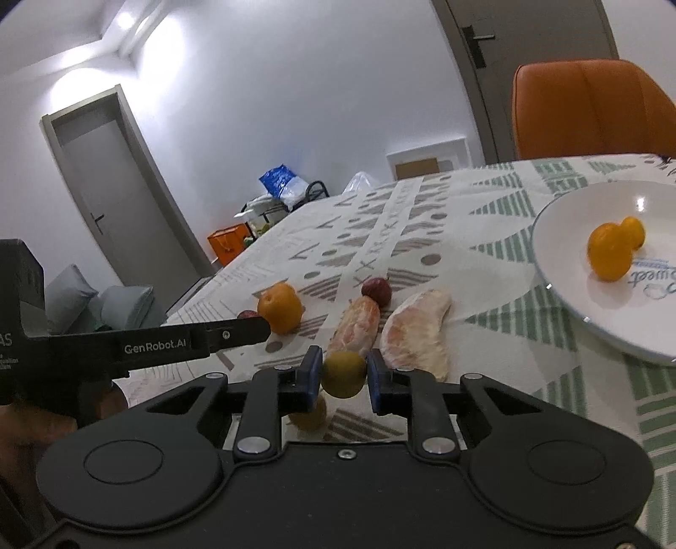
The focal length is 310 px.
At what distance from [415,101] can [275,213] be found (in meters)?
1.169

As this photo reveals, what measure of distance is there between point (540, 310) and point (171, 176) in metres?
2.898

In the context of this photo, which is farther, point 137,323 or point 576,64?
point 137,323

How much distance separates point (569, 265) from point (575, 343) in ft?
0.210

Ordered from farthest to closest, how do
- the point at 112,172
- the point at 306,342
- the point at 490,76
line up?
1. the point at 112,172
2. the point at 490,76
3. the point at 306,342

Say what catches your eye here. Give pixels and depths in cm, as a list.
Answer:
- yellow fruit (343,374): 12.0 cm
- white plate (562,270): 17.4 cm

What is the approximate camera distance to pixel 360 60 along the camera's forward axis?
1.388m

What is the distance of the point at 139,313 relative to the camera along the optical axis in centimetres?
130.6

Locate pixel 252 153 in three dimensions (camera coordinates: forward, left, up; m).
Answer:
(2.023, 0.663, 0.875)

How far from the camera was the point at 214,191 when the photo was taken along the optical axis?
2377mm

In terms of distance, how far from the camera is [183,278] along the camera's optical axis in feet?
8.540

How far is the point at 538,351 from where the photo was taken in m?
0.157

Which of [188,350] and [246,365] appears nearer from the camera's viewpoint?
[188,350]

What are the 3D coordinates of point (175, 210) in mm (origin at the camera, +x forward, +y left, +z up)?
(2403, 1481, 587)

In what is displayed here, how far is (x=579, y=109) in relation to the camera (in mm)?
474

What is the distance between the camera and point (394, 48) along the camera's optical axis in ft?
4.217

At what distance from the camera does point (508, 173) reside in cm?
38.3

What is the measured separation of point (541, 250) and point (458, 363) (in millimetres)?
93
